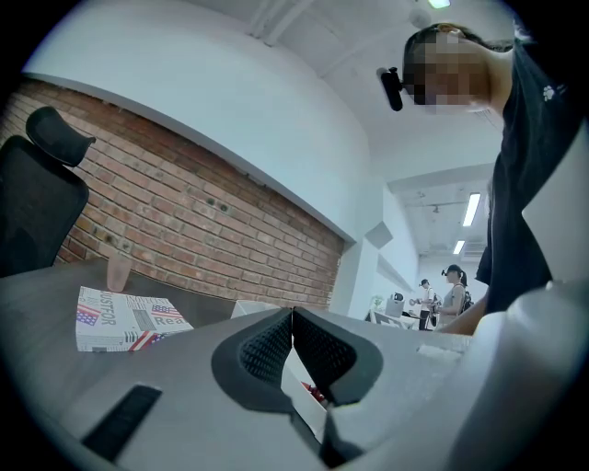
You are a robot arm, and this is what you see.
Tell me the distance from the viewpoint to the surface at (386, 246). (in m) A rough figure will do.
1.7 meters from the camera.
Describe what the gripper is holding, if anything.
The gripper doesn't appear to be holding anything.
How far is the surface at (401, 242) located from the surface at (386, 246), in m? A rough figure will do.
The distance is about 1.1 meters.
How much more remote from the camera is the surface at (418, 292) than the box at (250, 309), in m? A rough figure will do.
Around 3.0 meters deeper.
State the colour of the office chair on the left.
Black
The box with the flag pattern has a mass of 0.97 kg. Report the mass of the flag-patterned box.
0.97 kg
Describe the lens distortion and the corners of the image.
Strong fisheye distortion with dark corners
